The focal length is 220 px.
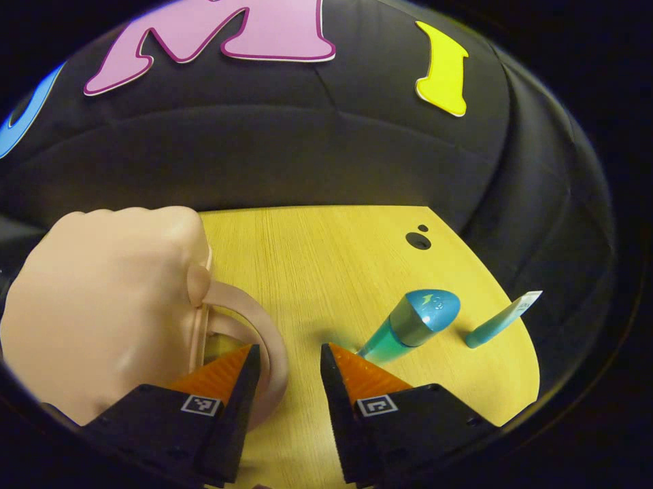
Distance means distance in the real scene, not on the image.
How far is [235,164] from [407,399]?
379 mm

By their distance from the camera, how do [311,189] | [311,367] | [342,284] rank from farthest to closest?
[311,189] > [342,284] > [311,367]

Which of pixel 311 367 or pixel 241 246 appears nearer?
pixel 311 367

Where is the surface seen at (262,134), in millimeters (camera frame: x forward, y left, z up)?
(280, 88, 188)

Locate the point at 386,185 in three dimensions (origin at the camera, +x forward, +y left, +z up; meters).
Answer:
(0.447, -0.132, 0.142)

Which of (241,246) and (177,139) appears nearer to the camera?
(177,139)

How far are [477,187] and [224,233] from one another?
676 mm

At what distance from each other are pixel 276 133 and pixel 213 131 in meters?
0.095

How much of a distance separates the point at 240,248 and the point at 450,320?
12.53 inches

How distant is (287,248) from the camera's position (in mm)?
359

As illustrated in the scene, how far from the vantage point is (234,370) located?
0.295 feet

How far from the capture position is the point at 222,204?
15.30 inches

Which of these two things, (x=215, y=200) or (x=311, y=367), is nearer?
(x=311, y=367)

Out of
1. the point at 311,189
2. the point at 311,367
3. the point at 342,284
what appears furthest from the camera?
the point at 311,189

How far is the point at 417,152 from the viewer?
383mm

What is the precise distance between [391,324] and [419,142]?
38.7cm

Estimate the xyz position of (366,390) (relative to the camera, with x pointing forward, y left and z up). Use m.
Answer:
(0.080, -0.022, -0.077)

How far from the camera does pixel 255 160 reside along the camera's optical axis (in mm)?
319

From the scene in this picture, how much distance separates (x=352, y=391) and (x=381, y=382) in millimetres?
17

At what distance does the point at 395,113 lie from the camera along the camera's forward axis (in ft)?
0.984

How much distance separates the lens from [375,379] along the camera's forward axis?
0.090 m

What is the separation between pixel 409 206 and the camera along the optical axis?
525 mm

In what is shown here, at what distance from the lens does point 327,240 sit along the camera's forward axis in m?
0.387
